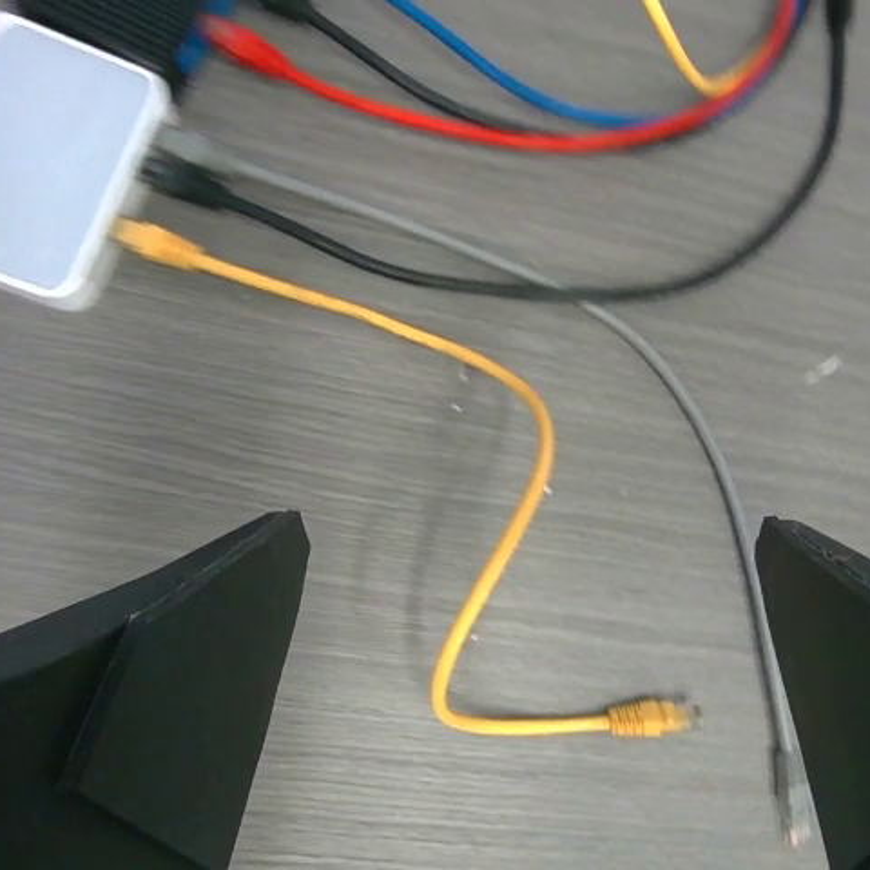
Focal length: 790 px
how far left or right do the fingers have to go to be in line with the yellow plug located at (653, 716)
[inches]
right by 2.1
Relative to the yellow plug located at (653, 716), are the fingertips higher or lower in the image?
higher
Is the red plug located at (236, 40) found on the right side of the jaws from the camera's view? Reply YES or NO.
NO
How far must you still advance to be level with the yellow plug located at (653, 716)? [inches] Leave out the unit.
1.8
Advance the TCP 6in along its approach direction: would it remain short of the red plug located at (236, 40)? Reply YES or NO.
YES
